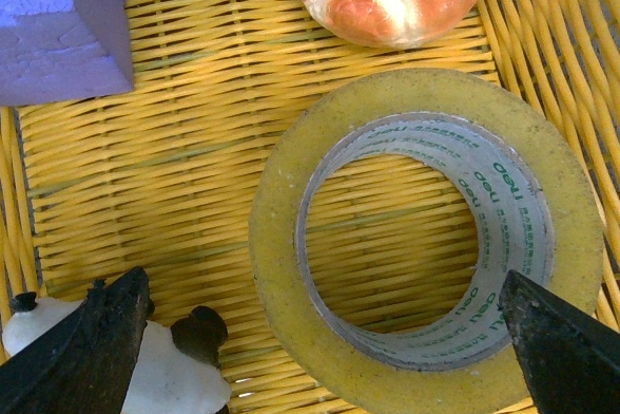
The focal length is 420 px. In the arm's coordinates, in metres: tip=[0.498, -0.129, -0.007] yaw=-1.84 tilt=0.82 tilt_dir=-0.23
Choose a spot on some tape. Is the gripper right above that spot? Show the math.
Tape: at (281, 264)
Spot straight below the gripper: (317, 294)
Gap right in the image ≈ -0.011 m
Gap up in the image ≈ 0.008 m
Image right, in the arm's axes = (cos(yaw), sin(yaw)) = (cos(-1.84), sin(-1.84)) = (-0.266, -0.964)
Image up, in the arm's axes = (-sin(yaw), cos(yaw)) = (0.964, -0.266)
Move = gap right × image right + gap up × image up = -0.011 × (-0.266, -0.964) + 0.008 × (0.964, -0.266) = (0.011, 0.008) m
New position = tip + move = (0.498, -0.129) + (0.011, 0.008) = (0.509, -0.121) m
Length of the move = √(0.011² + 0.008²) = 0.014 m
Lined up (within 0.02 m)? 0.014 < 0.02, so yes
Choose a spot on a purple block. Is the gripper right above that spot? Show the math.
Purple block: at (30, 20)
Spot straight below the gripper: (317, 294)
Gap right in the image ≈ -0.089 m
Gap up in the image ≈ 0.078 m
Image right, in the arm's axes = (cos(yaw), sin(yaw)) = (cos(-1.84), sin(-1.84)) = (-0.266, -0.964)
Image up, in the arm's axes = (-sin(yaw), cos(yaw)) = (0.964, -0.266)
Move = gap right × image right + gap up × image up = -0.089 × (-0.266, -0.964) + 0.078 × (0.964, -0.266) = (0.099, 0.065) m
New position = tip + move = (0.498, -0.129) + (0.099, 0.065) = (0.597, -0.064) m
Length of the move = √(0.099² + 0.065²) = 0.118 m
Lined up (within 0.02 m)? 0.118 ≥ 0.02, so no
